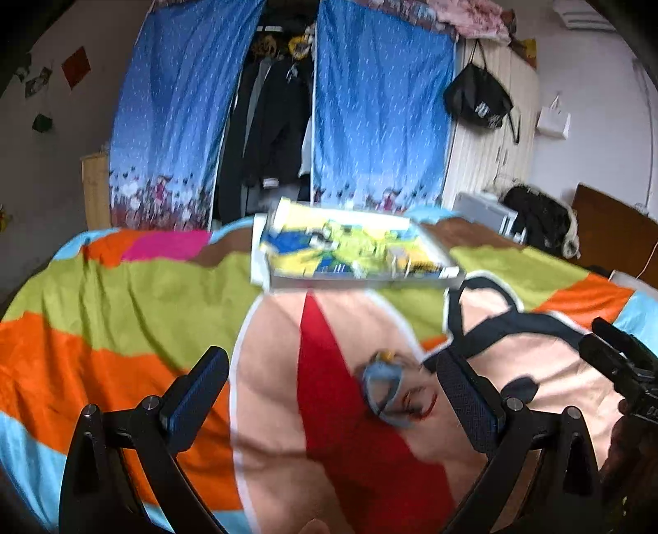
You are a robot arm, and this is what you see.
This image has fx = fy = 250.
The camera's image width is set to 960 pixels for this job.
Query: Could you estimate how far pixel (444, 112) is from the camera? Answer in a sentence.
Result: The z-distance from the camera to pixel (444, 112) is 94.5 centimetres.
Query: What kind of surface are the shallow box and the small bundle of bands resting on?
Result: They are resting on a bed with a colourful cover.
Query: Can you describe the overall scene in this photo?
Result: A bed with a bold, multicoloured cover fills most of the view, with a shallow box and a small bundle of bands or straps lying on it. Behind it, blue patterned curtains hang in front of dark clothes, and a black bag hangs to their right. Black gripper parts reach in from the lower edge.
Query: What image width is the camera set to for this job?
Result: The camera's image width is set to 960 pixels.
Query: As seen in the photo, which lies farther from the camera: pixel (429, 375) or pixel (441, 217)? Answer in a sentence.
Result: In terms of distance to the camera, between pixel (429, 375) and pixel (441, 217) the larger belongs to pixel (441, 217).
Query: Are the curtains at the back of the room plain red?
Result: No, they're patterned blue.
